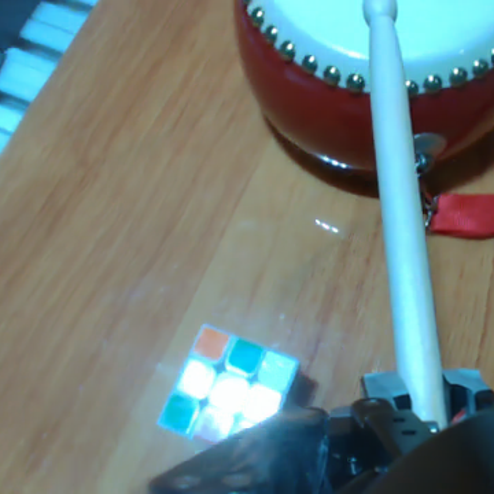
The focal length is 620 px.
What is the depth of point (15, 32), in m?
0.441
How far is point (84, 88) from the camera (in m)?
0.427
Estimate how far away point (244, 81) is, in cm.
42.4
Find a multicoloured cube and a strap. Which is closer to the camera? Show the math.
Multicoloured cube: at (232, 386), depth ≈ 30.9 cm
Strap: at (491, 214), depth ≈ 38.2 cm
Compare the depths: 30.9 < 38.2
Answer: multicoloured cube
